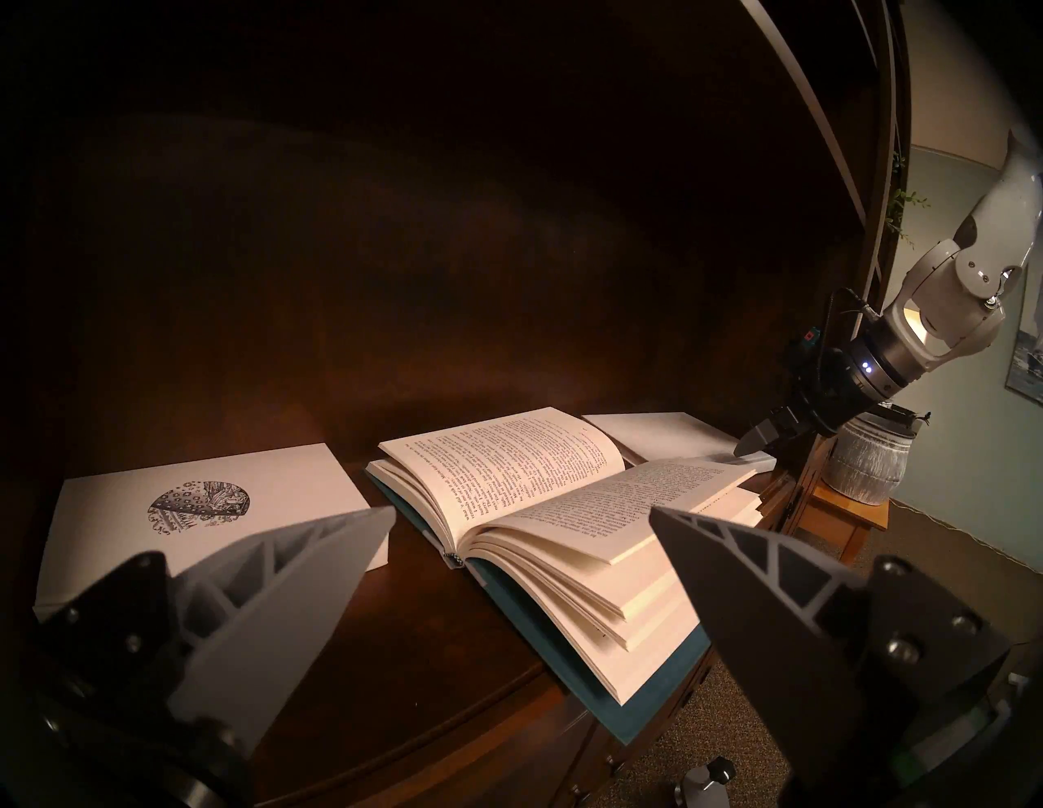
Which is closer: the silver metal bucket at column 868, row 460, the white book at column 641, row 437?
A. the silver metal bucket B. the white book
B.
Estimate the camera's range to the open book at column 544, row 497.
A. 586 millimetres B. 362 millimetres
B.
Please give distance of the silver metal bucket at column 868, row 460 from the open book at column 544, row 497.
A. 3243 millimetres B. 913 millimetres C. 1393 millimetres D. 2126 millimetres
C.
